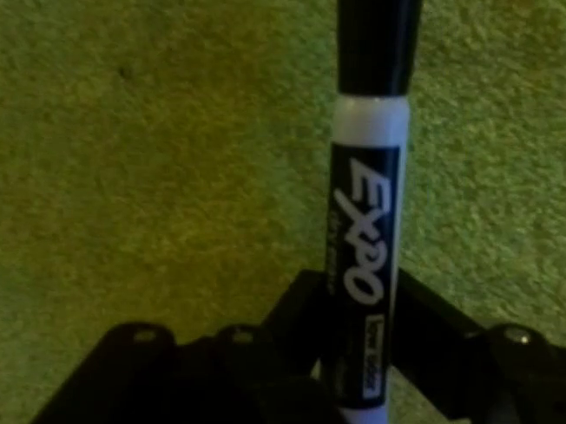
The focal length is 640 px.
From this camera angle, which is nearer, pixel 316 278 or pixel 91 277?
pixel 316 278

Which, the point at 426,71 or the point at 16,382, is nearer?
the point at 426,71

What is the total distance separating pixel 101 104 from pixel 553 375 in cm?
12.7

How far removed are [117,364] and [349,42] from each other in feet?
0.247

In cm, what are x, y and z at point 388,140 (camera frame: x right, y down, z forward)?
(2.1, -1.5, 13.1)

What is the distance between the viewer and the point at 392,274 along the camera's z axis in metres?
0.143

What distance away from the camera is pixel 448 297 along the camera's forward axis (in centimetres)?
18.3

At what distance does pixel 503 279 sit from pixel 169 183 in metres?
0.096

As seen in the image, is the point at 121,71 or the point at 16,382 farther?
the point at 16,382

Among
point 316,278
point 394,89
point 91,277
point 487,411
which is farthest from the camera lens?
point 91,277

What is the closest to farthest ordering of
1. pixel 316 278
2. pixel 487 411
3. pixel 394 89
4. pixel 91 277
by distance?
1. pixel 487 411
2. pixel 394 89
3. pixel 316 278
4. pixel 91 277

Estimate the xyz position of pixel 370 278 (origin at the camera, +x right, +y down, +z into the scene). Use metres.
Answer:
(0.019, 0.015, 0.140)

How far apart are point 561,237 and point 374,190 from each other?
0.070 m

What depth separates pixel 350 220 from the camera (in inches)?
5.39

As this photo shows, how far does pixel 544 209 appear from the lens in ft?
0.570

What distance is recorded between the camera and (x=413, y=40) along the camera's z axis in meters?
0.128

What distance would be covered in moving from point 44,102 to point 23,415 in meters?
0.108

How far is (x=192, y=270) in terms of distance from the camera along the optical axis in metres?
0.186

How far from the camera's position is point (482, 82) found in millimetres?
164

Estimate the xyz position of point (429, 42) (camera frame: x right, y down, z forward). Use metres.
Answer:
(0.036, -0.042, 0.162)

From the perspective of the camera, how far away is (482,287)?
0.182 m

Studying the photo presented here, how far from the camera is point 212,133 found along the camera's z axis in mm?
172

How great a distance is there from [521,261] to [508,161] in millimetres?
29
